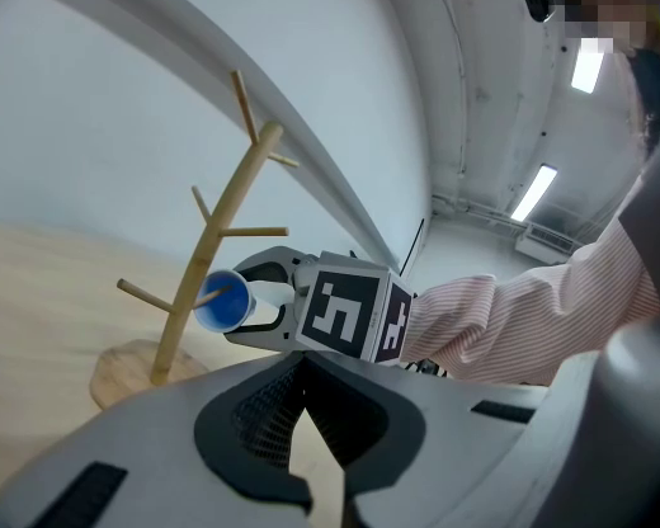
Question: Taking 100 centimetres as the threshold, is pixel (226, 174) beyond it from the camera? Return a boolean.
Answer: False

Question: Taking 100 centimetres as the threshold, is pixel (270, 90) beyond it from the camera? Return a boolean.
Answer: False

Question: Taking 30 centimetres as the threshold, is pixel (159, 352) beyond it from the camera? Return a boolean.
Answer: False

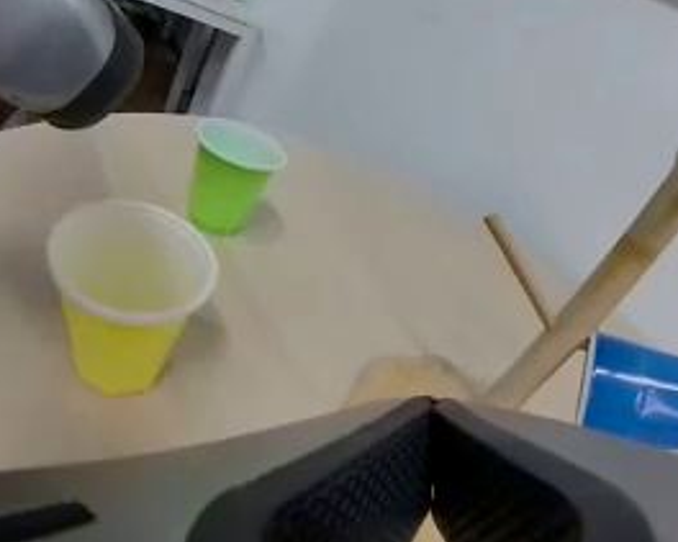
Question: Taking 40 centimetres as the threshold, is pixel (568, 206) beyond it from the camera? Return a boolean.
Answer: True

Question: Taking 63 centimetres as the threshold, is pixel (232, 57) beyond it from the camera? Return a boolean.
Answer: True

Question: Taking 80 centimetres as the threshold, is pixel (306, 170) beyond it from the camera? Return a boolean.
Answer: False

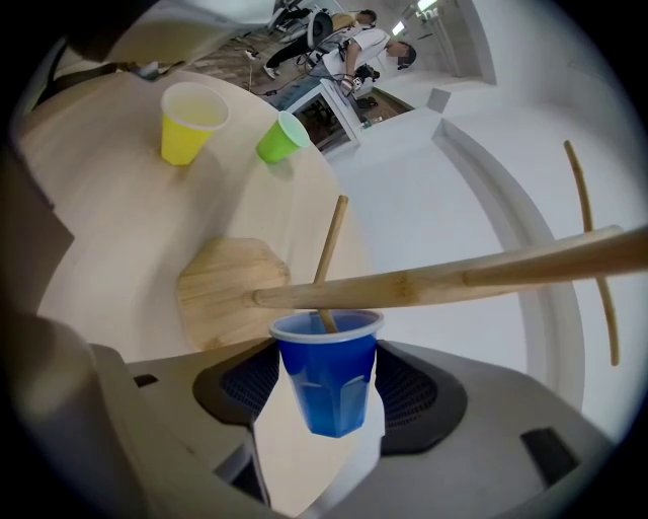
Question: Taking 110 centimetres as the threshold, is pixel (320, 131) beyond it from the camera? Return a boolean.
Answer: True

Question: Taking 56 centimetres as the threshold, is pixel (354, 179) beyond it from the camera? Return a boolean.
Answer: True

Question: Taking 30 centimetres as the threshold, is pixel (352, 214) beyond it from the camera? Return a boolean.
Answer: True

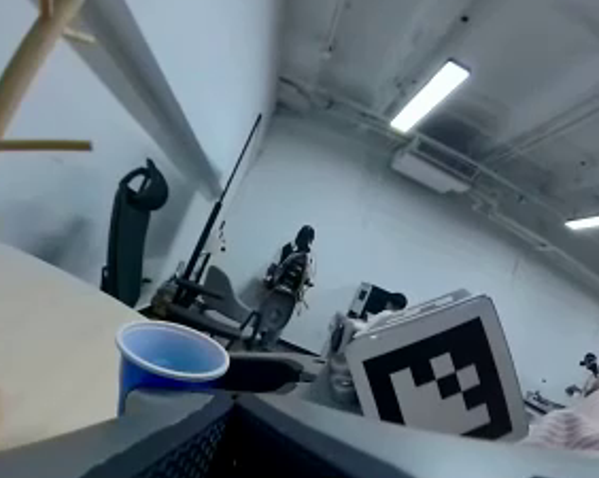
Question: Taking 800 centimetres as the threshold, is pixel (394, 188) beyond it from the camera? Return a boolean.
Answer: False

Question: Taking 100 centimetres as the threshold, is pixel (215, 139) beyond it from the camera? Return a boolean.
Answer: True

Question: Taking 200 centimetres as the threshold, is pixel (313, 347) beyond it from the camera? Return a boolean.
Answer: True

